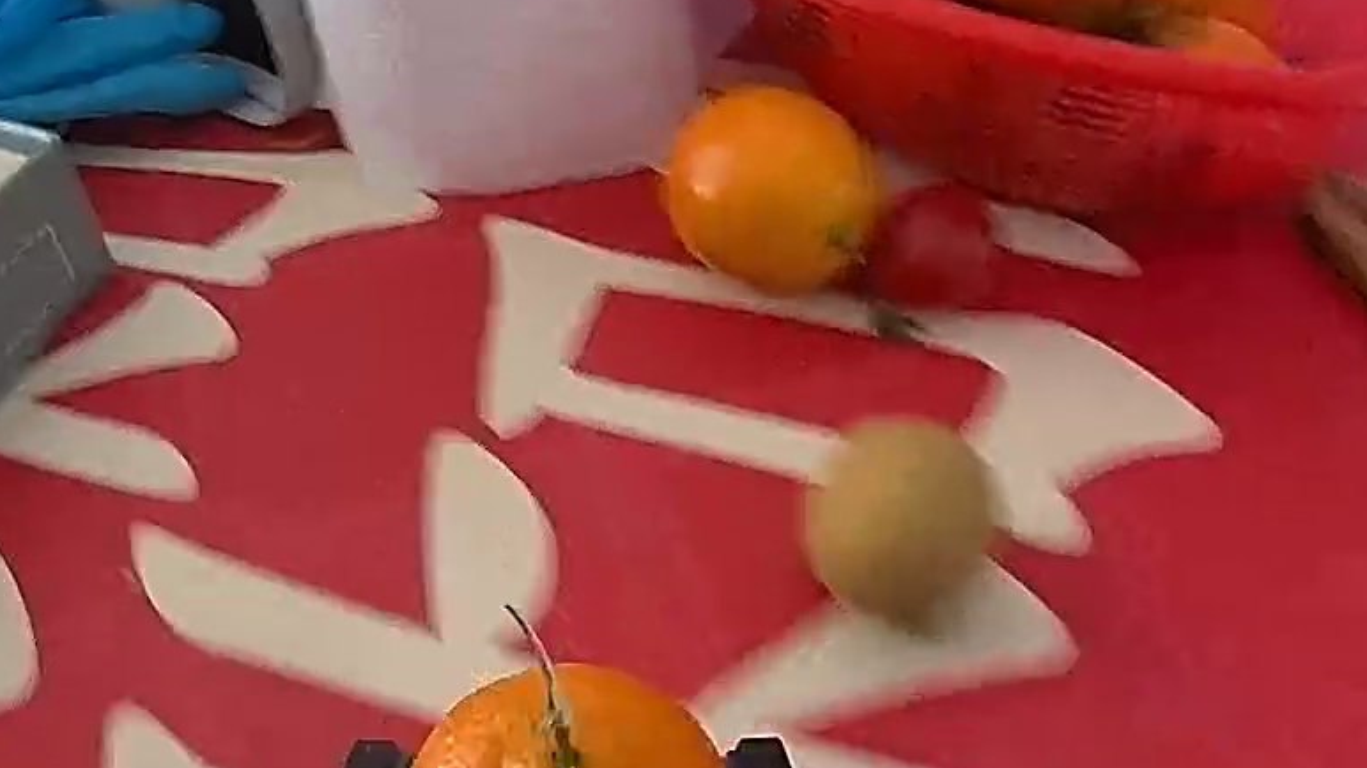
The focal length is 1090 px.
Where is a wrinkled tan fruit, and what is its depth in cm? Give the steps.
Position in the image: (905, 514)
Endpoints: (846, 606), (955, 432)
Apparent size = √((955 - 846)² + (606 - 432)²) = 205 px
True size ≈ 2.6 cm
Depth = focal length · true size / apparent size = 1090 · 2.6 / 205 = 13.8 cm
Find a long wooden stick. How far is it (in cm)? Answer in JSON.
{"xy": [1337, 218], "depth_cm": 17.0}
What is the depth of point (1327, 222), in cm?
17.2
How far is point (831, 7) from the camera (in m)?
0.159
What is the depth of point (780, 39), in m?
0.195
